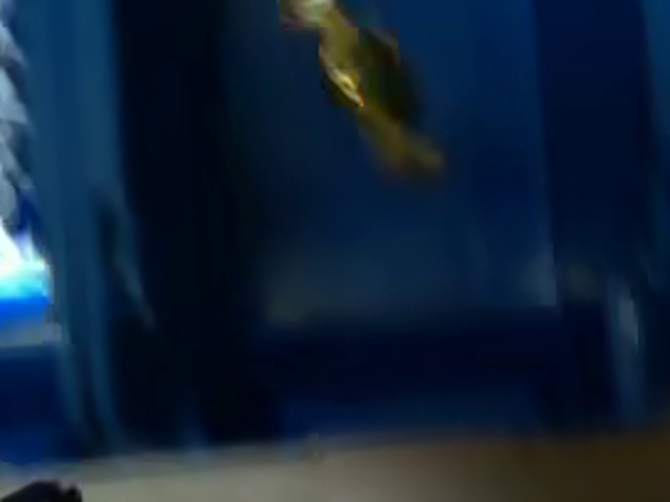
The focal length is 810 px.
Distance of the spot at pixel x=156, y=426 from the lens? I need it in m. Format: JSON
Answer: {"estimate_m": 0.150}
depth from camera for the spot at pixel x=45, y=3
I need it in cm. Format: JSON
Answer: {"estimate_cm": 13.6}
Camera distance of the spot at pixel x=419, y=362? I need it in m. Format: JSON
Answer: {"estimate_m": 0.196}
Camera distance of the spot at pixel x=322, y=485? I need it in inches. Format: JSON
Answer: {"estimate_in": 8.3}
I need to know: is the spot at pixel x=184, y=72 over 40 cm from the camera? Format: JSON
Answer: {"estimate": false}
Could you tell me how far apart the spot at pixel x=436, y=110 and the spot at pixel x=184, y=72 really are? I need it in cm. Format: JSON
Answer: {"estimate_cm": 6.7}
